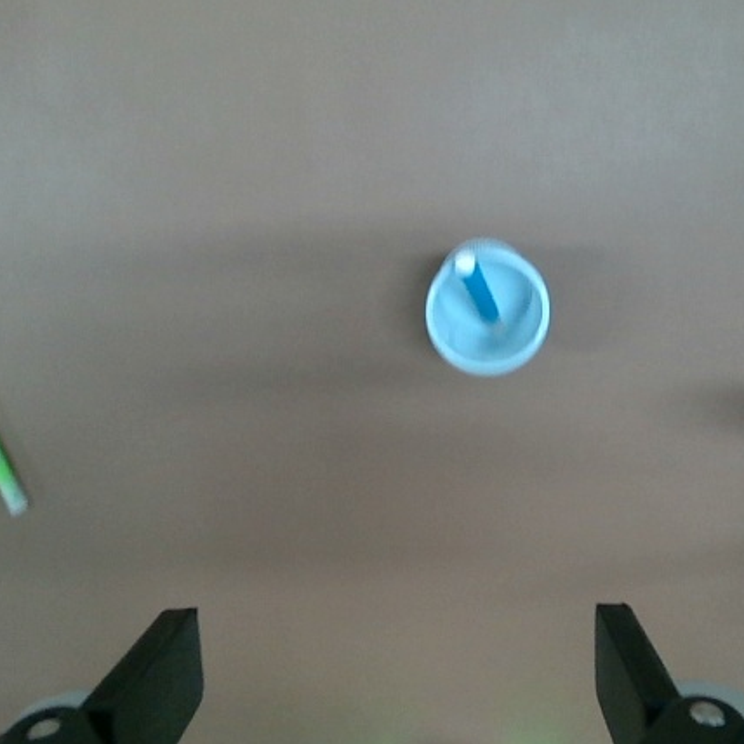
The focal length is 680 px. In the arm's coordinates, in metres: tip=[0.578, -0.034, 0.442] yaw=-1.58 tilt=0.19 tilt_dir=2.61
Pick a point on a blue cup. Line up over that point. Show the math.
Blue cup: at (478, 346)
Spot straight below the gripper: (471, 305)
Gap right in the image ≈ 0.007 m
Gap up in the image ≈ -0.028 m
Image right, in the arm's axes = (cos(yaw), sin(yaw)) = (cos(-1.58), sin(-1.58)) = (-0.009, -1.000)
Image up, in the arm's axes = (-sin(yaw), cos(yaw)) = (1.000, -0.009)
Move = gap right * image right + gap up * image up = 0.007 * (-0.009, -1.000) + (-0.028) * (1.000, -0.009) = (-0.028, -0.007) m
New position = tip + move = (0.578, -0.034) + (-0.028, -0.007) = (0.550, -0.041) m
Distance to move = sqrt((-0.028)^2 + (-0.007)^2) = 0.029 m
Lined up before moving (within 0.02 m)? 0.029 >= 0.02, so no
